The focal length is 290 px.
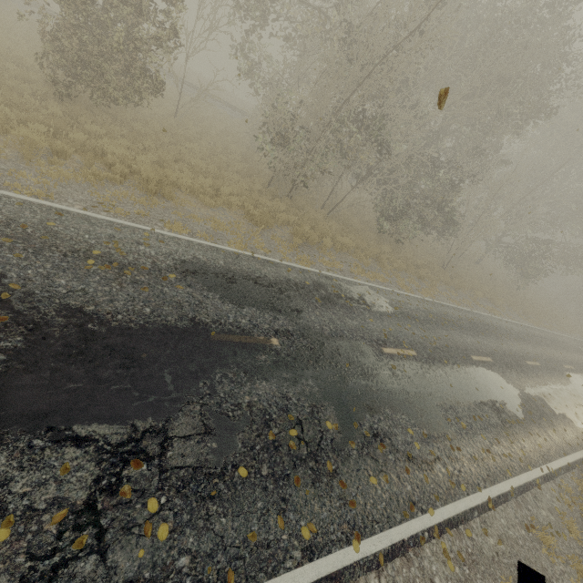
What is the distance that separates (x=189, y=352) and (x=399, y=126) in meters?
15.3

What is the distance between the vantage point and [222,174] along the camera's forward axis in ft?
42.2

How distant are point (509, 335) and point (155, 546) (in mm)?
18236

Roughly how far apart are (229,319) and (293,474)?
10.3ft

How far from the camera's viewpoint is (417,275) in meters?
16.6

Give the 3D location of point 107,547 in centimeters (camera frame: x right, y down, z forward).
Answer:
(-187, 259, 295)

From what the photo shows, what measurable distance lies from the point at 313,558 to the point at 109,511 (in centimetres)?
257

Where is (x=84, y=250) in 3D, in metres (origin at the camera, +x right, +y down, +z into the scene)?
(-4.09, -0.80, 5.76)

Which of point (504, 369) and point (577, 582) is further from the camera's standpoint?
point (504, 369)

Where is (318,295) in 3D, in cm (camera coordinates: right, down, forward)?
(82, 13, 894)

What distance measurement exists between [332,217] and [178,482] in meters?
15.6

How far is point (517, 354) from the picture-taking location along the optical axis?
45.2 ft

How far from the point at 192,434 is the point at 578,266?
1316 inches

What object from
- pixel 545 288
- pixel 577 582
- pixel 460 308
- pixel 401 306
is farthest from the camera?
pixel 545 288

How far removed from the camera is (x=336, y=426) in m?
5.43

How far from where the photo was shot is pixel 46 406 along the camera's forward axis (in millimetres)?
3533

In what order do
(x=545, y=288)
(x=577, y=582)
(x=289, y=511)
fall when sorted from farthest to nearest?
1. (x=545, y=288)
2. (x=577, y=582)
3. (x=289, y=511)

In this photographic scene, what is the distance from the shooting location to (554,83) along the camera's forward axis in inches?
559

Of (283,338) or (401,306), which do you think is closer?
(283,338)

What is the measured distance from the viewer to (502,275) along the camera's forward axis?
31562 millimetres

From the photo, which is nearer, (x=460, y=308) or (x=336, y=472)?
(x=336, y=472)

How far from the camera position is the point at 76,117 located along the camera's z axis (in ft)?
34.5
